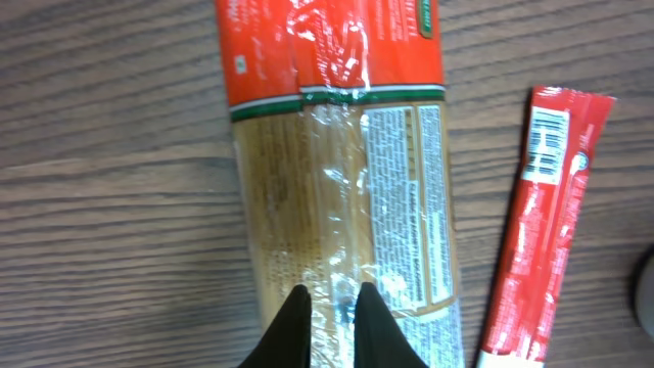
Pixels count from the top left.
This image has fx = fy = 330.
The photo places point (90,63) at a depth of 13.7 cm.
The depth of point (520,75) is 14.9 cm.
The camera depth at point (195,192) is 14.5 cm.
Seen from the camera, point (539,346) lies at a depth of 15.6 cm.
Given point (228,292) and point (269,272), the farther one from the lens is point (228,292).
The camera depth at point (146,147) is 14.2 cm.
